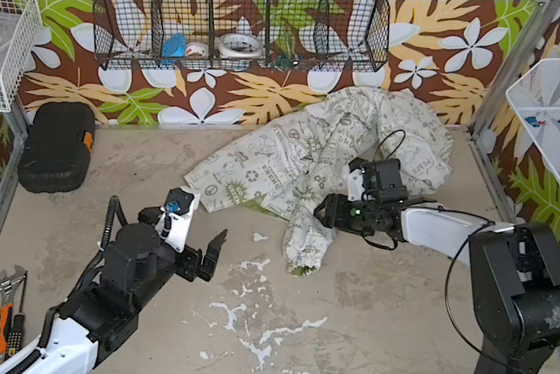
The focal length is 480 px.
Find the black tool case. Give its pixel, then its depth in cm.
(59, 142), 114.4 cm
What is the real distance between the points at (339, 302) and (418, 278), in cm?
17.7
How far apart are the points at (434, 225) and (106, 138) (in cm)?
84.0
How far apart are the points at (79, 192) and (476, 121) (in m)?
1.026
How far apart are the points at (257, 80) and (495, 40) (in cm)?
54.1
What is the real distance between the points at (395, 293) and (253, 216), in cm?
33.3
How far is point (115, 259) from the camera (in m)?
0.580
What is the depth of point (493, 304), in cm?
53.3
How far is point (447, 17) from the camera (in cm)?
102.8
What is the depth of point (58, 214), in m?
1.072
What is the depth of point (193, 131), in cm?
124.4
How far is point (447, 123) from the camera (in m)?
1.279
